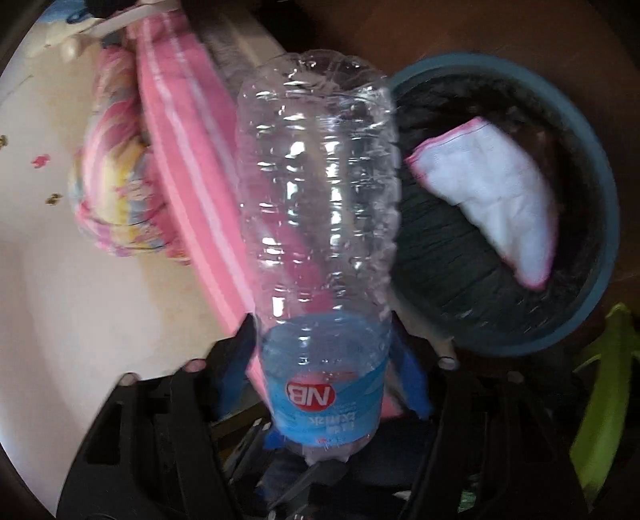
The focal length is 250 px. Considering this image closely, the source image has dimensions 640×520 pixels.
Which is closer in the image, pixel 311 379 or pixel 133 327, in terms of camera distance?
pixel 311 379

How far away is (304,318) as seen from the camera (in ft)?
0.293

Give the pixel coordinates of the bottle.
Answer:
[320,200]

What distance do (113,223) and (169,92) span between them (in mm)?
512

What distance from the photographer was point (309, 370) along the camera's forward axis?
8.8 cm

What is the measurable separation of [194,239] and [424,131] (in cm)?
36.6

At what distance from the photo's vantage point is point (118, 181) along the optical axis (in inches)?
17.85

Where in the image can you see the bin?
[600,200]

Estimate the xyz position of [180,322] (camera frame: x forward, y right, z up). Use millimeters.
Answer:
(1806, -1196, -557)

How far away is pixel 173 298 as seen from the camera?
1.825 m

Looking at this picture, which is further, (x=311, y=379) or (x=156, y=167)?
(x=156, y=167)

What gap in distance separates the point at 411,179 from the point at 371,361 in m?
0.272

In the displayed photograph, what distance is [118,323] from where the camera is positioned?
1.563 m

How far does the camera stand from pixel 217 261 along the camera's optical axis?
1.160 ft

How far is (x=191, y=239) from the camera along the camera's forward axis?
0.368 m

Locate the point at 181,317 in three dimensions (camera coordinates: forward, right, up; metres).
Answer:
(1.819, -1.190, -0.513)

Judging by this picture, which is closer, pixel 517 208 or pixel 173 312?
pixel 517 208

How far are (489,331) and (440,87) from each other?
0.236 m

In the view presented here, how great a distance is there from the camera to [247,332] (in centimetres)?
9.8
